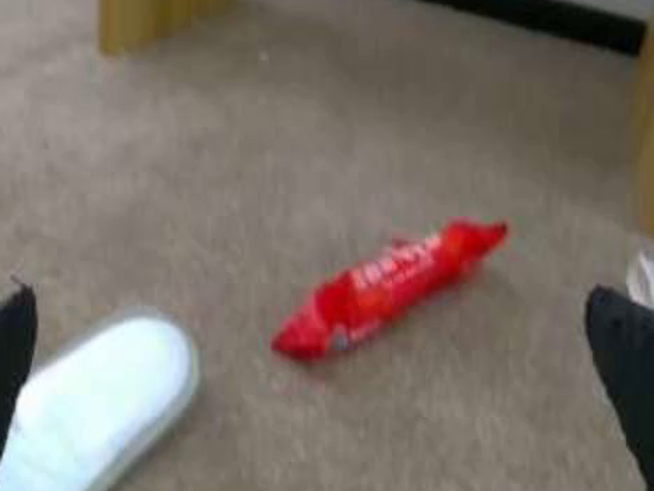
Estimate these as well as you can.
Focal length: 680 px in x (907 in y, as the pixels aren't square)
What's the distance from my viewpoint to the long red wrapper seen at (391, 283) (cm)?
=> 53.4
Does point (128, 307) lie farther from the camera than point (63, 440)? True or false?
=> True.
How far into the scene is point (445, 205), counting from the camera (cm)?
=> 72.7
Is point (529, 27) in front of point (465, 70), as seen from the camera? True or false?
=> False.
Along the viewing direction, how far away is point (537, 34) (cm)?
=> 131.6
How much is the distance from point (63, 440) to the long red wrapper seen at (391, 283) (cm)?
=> 26.7
